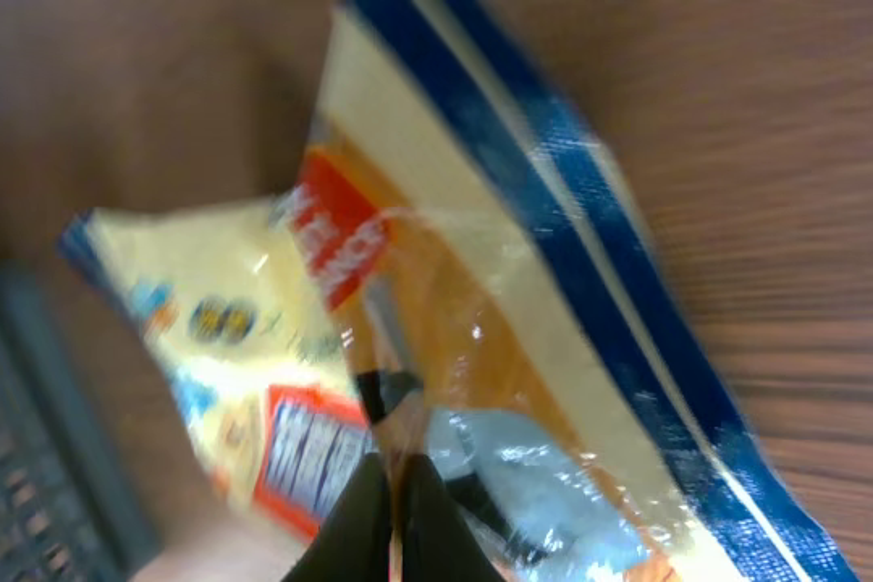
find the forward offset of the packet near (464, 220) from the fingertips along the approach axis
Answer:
approx. 6.6 cm
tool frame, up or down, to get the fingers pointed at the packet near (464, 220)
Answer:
up
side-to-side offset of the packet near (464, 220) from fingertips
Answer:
right by 1.9 cm
